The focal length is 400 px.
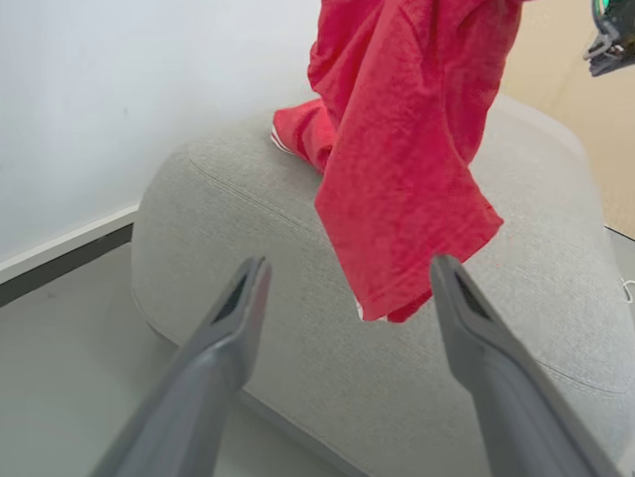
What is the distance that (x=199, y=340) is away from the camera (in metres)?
0.08

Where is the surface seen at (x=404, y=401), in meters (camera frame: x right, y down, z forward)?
(0.079, 0.148, 0.358)

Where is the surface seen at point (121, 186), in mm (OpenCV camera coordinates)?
(-328, -88, 683)

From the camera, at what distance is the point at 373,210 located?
9.70 inches

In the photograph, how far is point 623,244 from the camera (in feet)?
4.71

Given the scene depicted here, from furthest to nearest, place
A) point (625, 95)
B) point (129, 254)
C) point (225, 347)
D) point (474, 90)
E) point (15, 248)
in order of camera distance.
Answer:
1. point (625, 95)
2. point (129, 254)
3. point (15, 248)
4. point (474, 90)
5. point (225, 347)

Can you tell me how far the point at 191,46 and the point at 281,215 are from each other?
43.9cm

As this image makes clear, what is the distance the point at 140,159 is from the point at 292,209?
422mm

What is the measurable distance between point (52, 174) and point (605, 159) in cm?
166.1

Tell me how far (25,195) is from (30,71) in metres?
0.16

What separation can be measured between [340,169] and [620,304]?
36.4 cm

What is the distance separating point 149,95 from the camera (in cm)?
63.6

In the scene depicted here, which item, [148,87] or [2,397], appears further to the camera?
[148,87]

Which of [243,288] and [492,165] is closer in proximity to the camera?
[243,288]

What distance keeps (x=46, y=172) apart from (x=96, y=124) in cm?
9.3

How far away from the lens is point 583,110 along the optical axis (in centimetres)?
134.6

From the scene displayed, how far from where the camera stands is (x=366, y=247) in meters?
0.26

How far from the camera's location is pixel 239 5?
27.56 inches

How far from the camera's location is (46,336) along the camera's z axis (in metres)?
0.57

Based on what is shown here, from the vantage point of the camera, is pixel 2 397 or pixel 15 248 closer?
pixel 2 397

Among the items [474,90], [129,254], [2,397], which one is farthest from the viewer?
[129,254]

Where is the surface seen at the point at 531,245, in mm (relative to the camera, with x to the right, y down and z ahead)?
(227, 8, 407)

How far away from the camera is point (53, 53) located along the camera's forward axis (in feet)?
1.58
